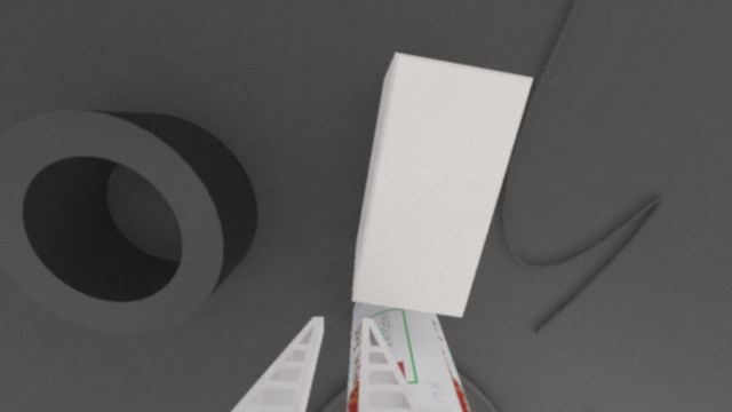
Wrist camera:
in the picture how much farther away the point at (255, 263) is than the block at (434, 181)
Answer:
The extra depth of the point at (255, 263) over the block at (434, 181) is 86 millimeters.
How much distance separates the camera from the point at (630, 190)?
Answer:
The distance between the camera and the point at (630, 190) comes out to 187 millimeters.
Estimate how far from the lens the point at (311, 173) is.
Answer:
The distance between the lens and the point at (311, 173) is 184 millimeters.
please estimate depth for the point at (518, 85)
Answer:
The distance between the lens and the point at (518, 85) is 106 millimeters.
Could you check which is nearer to the camera, the point at (71, 234) or the point at (654, 279)?
Answer:
Measured from the camera, the closer of the point at (71, 234) and the point at (654, 279) is the point at (71, 234).
Distance of the point at (684, 180) from camera < 370 millimeters? Answer yes or no.
Answer:
Yes
